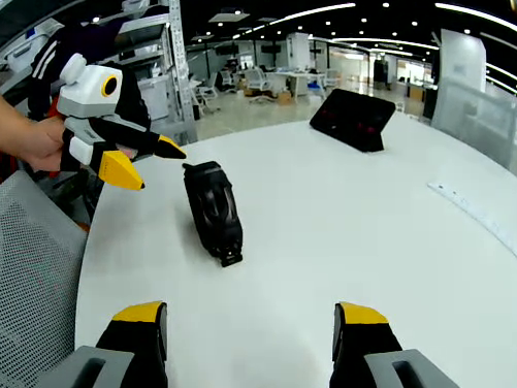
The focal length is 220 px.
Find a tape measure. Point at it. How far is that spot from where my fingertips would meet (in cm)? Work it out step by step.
Where the fingertips would meet: at (257, 296), depth ≈ 12.5 cm
Tape measure: at (214, 211), depth ≈ 21.3 cm
Ahead = object depth - fingertip depth = 21.3 - 12.5 = 8.8 cm
Right of the fingertips ≈ -4.0 cm
Down from the fingertips ≈ -4.7 cm
Distance = √(ahead² + right² + down²) = √(8.8² + (-4.0)² + (-4.7)²) = 10.7 cm
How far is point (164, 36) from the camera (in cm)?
102.2
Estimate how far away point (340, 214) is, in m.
0.273
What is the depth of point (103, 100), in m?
0.198
